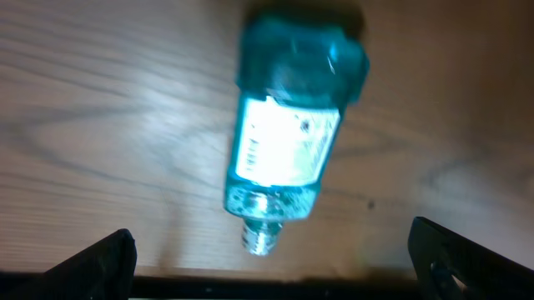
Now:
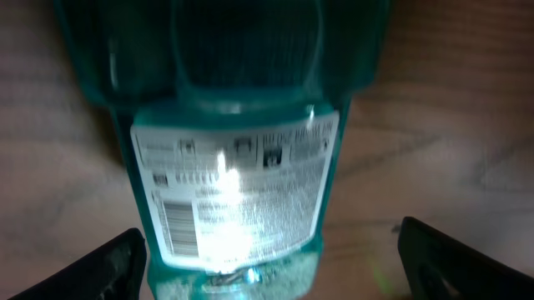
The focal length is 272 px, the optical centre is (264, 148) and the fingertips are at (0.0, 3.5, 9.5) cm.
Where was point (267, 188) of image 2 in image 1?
[300, 142]
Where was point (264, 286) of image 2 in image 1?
[283, 203]
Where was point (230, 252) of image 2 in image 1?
[272, 173]
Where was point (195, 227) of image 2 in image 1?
[258, 154]
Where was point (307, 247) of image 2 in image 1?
[311, 186]
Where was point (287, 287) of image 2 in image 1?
[296, 209]
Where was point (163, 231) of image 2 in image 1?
[243, 154]
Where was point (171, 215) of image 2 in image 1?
[250, 146]
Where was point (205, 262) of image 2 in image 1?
[257, 177]
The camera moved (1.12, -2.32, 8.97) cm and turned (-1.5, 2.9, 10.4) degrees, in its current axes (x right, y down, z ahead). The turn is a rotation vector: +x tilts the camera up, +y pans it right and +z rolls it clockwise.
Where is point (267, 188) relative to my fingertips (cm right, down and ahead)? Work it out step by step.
Match in image 1: (300, 142)
Lens distortion: small
Without the rotation = (300, 142) rotated by (1.5, -2.9, -10.4) degrees = (284, 130)
Shift in y = 130 - 188 = -58 px
Pixels from centre = 130 - 148 = -18 px
Depth = (focal length × move down - pixels from centre × move ahead) / shift = (272 × (-2.32) - (-18) × 8.97) / (-58) = (-631.04 - (-161.46)) / (-58) = -469.58 / (-58) = 8.1 cm
Right of the camera = (x - centre x) × depth / focal length = (267 - 264) × 8.1 / 272 = 0.1 cm
Down from the camera = (y - centre y) × depth / focal length = (188 - 148) × 8.1 / 272 = 1.2 cm
From the fingertips = (right, down, depth) - fingertips = (0.1, 1.2, 8.1) - (0.0, 3.5, 9.5) = (0.1, -2.3, -1.4) cm
Between the fingers? no
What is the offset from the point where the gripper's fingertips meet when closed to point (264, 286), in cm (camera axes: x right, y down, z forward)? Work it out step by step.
Match in image 1: (283, 203)
Lens distortion: small
Without the rotation = (283, 203) rotated by (1.5, -2.9, -10.4) degrees = (278, 192)
Shift in y = 192 - 286 = -94 px
Pixels from centre = 192 - 148 = 44 px
Depth = (focal length × move down - pixels from centre × move ahead) / shift = (272 × (-2.32) - 44 × 8.97) / (-94) = (-631.04 - 394.68) / (-94) = -1025.72 / (-94) = 10.9 cm
Right of the camera = (x - centre x) × depth / focal length = (264 - 264) × 10.9 / 272 = 0.0 cm
Down from the camera = (y - centre y) × depth / focal length = (286 - 148) × 10.9 / 272 = 5.5 cm
From the fingertips = (right, down, depth) - fingertips = (0.0, 5.5, 10.9) - (0.0, 3.5, 9.5) = (0.0, 2.0, 1.4) cm
Between the fingers? no
